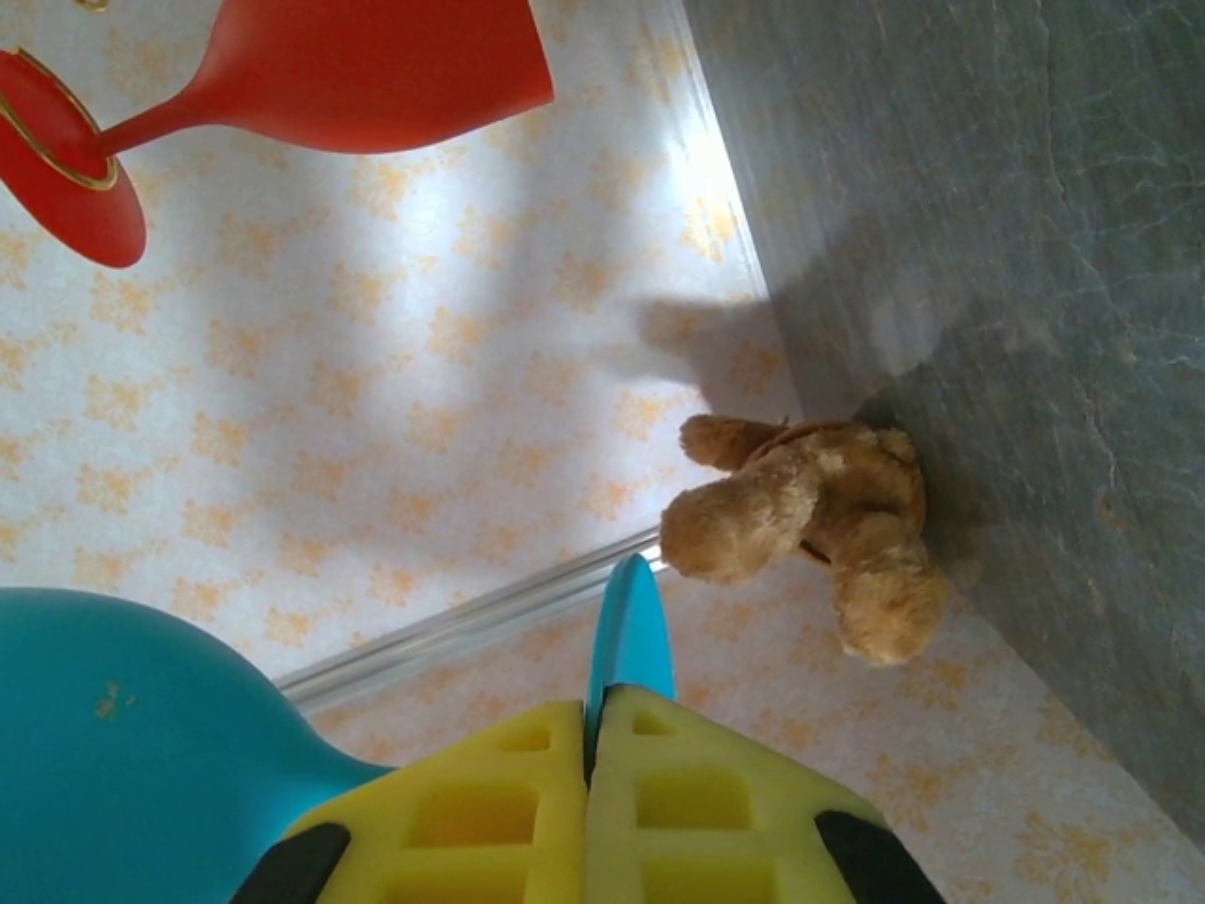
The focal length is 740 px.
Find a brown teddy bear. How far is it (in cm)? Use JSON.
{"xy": [831, 494], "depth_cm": 47.1}
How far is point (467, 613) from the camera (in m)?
0.796
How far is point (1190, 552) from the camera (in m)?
0.257
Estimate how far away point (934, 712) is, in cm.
52.6
